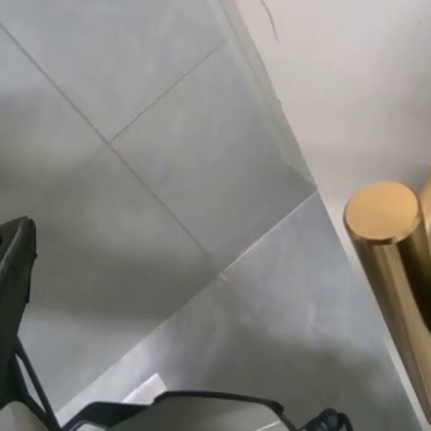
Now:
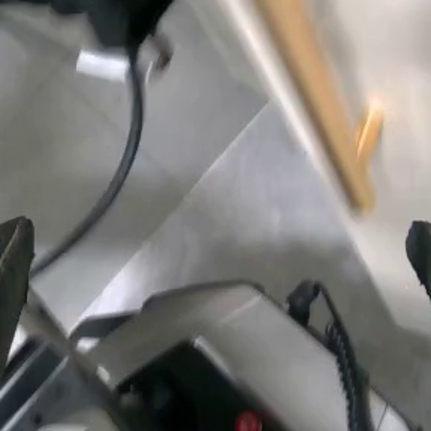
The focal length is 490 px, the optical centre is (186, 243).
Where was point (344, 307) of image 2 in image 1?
[371, 428]
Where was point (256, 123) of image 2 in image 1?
[301, 210]
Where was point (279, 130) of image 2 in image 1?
[325, 222]
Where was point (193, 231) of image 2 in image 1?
[222, 311]
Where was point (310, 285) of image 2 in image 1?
[334, 415]
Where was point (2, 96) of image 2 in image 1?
[47, 163]
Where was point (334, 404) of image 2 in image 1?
out of view
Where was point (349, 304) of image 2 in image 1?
[377, 426]
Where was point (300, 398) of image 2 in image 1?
out of view
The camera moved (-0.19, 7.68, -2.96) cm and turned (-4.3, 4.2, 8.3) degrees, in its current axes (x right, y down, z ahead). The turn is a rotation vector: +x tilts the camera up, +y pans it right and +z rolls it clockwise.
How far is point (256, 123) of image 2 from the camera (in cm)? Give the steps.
In image 1: (301, 210)
Lens distortion: small
Corrected for the turn = (301, 210) rotated by (4.3, -4.2, -8.3) degrees = (256, 160)
Shift in y = 160 - 123 = 37 px
Pixels from centre = 160 - 243 = -83 px
Depth = (focal length * move down - pixels from centre * move ahead) / shift = (490 * 7.68 - (-83) * (-2.96)) / 37 = (3763.2 - 245.68) / 37 = 3517.52 / 37 = 95.1 cm
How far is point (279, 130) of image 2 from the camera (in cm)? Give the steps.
In image 1: (325, 222)
Lens distortion: small
Corrected for the turn = (325, 222) rotated by (4.3, -4.2, -8.3) degrees = (281, 169)
Shift in y = 169 - 130 = 39 px
Pixels from centre = 169 - 243 = -74 px
Depth = (focal length * move down - pixels from centre * move ahead) / shift = (490 * 7.68 - (-74) * (-2.96)) / 39 = (3763.2 - 219.04) / 39 = 3544.16 / 39 = 90.9 cm
